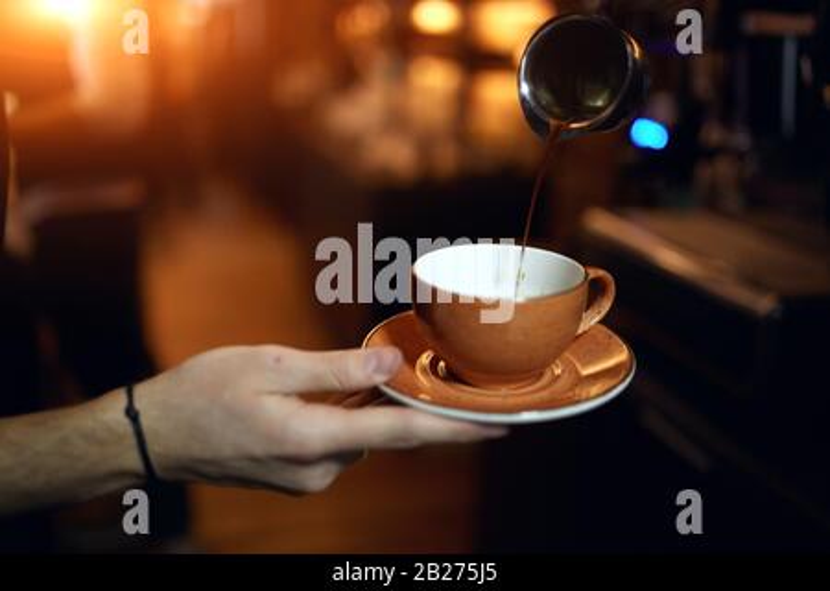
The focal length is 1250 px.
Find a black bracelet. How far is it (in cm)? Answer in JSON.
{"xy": [139, 434], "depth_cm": 68.6}
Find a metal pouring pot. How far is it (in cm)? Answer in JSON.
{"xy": [581, 76], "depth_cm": 67.4}
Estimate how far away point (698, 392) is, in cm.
93.7
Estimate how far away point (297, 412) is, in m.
0.65
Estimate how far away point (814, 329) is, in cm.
85.9
